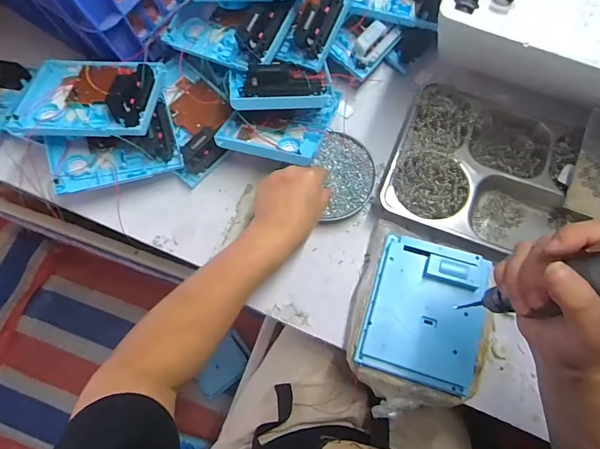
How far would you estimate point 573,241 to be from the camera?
24.1 centimetres

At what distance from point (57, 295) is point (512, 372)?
122.1 cm

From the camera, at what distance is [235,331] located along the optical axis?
111.8 centimetres

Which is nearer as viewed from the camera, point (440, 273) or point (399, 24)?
point (440, 273)

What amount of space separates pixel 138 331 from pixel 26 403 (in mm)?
1098

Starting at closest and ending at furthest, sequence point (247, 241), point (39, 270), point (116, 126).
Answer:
point (247, 241)
point (116, 126)
point (39, 270)

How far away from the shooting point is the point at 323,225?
55.2cm

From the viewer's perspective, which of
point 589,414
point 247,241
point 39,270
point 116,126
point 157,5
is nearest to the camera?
point 589,414

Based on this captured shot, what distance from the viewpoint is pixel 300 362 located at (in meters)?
0.551

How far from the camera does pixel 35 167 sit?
0.586 m

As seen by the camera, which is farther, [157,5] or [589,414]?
[157,5]

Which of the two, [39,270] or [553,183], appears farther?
[39,270]

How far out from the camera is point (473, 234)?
1.632ft

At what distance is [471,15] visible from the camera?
41.4cm

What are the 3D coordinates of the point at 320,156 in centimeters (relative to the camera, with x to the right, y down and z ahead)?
(3.0, -9.9, 56.9)

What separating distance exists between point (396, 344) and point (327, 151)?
28.2cm

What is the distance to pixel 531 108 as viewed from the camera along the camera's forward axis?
22.61 inches

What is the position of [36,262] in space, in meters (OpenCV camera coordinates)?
(-0.796, 0.117, 1.228)

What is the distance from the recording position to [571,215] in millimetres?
508

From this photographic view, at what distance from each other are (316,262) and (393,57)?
13.92 inches

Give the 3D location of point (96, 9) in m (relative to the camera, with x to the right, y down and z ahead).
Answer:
(-0.243, -0.258, 0.483)

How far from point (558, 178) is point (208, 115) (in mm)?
496

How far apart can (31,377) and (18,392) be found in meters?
0.047
